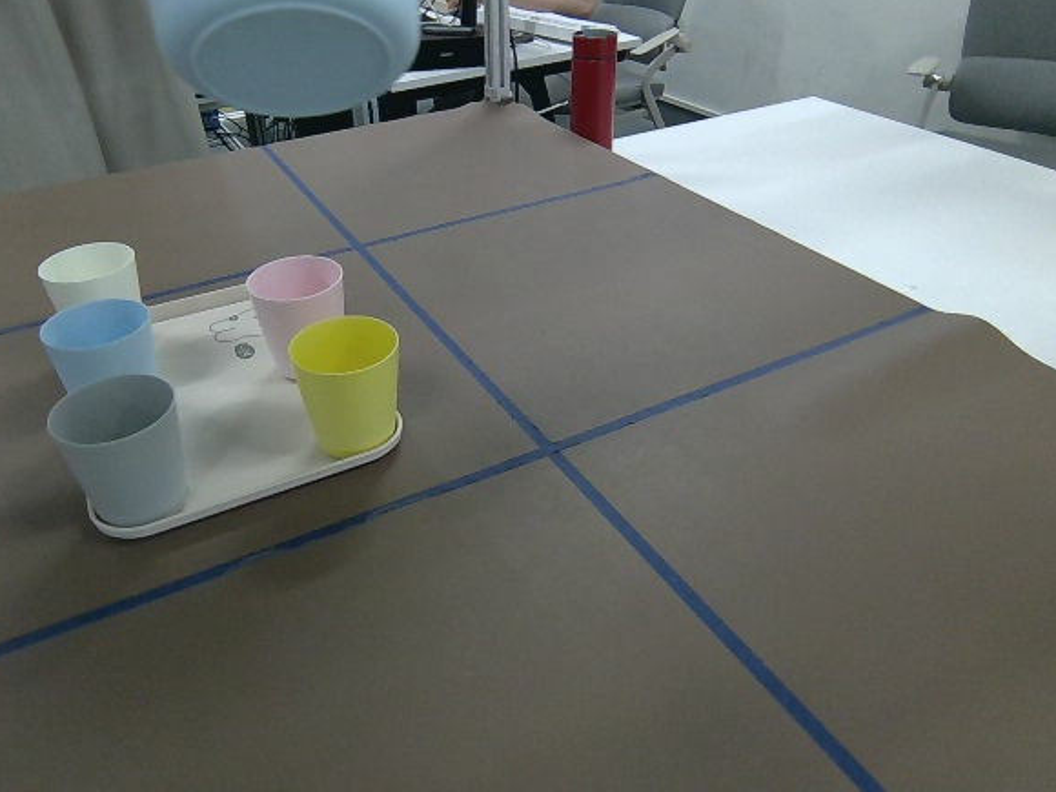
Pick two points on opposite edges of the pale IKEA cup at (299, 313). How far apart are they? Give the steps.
Actual size ≈ 6.9 cm
Endpoints: (260, 327), (343, 298)
Apparent size = sqrt((343 - 260)^2 + (327 - 298)^2) = 88 px
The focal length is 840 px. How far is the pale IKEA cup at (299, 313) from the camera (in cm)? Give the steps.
Distance = focal length * actual size / apparent size = 840 * 6.9 / 88 = 65.9 cm
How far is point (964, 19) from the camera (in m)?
2.54
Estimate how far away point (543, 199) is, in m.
1.01
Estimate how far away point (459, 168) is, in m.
1.11
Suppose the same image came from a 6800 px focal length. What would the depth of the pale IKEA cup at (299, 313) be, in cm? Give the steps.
Distance = focal length * actual size / apparent size = 6800 * 6.9 / 88 = 533.2 cm
